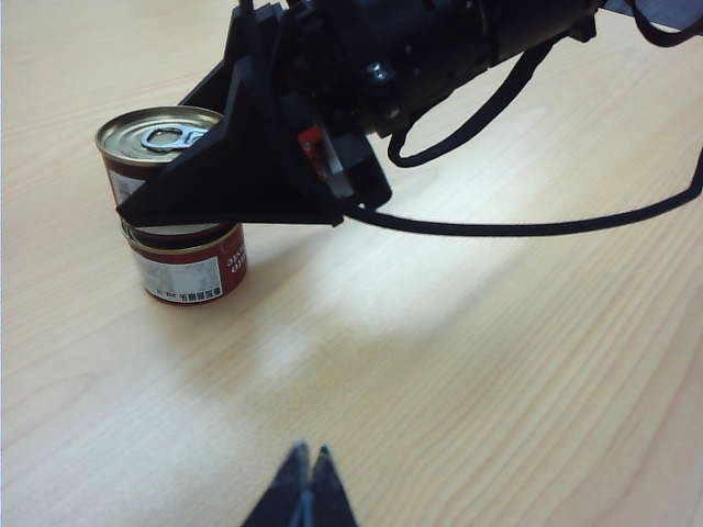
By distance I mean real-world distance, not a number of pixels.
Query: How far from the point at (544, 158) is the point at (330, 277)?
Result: About 20.5 cm
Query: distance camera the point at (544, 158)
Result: About 37.6 cm
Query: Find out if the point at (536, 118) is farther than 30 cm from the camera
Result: Yes
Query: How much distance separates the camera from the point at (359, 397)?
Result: About 22.1 cm
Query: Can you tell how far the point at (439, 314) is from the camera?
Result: About 25.9 cm
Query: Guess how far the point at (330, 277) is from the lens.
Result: About 27.4 cm
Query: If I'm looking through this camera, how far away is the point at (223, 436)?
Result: About 20.5 cm
